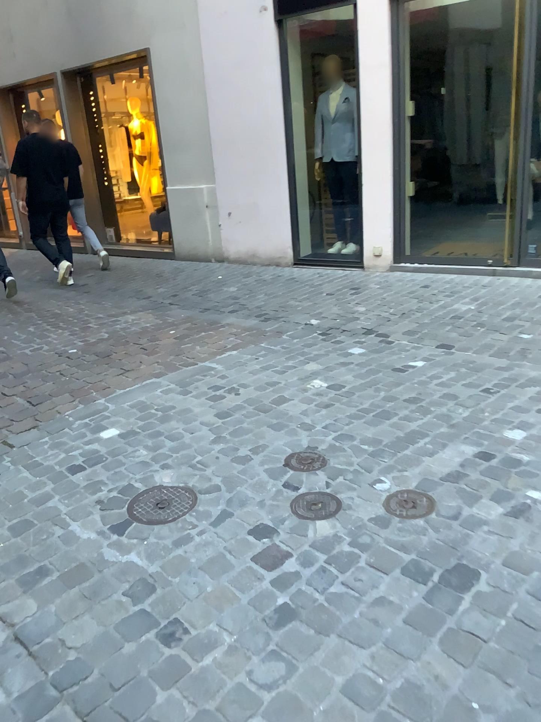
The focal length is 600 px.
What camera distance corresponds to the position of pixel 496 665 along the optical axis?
1446 mm

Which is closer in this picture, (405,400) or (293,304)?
(405,400)

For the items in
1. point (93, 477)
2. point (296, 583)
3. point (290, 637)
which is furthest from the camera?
point (93, 477)

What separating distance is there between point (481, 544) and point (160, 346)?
2631mm

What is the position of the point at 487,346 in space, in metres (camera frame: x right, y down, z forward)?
(1.31, -0.04, 3.60)

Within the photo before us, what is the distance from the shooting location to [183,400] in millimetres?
3109

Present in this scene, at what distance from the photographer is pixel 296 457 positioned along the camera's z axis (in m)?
2.45

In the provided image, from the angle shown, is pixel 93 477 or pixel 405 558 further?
pixel 93 477

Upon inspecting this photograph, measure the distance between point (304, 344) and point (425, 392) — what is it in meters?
1.07

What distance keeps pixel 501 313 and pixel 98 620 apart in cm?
348

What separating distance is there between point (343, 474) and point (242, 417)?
71cm

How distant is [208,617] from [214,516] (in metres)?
0.48

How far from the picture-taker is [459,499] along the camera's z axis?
2.08m

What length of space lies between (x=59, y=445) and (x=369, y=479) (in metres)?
1.41

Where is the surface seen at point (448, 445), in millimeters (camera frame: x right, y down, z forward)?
(728, 376, 2445)

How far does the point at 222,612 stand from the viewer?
1.67 m

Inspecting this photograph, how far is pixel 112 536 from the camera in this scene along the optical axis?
2.05 meters

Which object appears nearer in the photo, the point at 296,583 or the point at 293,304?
the point at 296,583

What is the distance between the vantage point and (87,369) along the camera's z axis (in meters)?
3.69

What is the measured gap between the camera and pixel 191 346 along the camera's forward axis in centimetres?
395

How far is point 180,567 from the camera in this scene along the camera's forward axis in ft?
6.13

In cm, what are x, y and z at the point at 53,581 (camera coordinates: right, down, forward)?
(-67, 71, 187)

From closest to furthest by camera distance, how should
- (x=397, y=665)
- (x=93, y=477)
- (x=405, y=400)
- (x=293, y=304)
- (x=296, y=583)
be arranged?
1. (x=397, y=665)
2. (x=296, y=583)
3. (x=93, y=477)
4. (x=405, y=400)
5. (x=293, y=304)
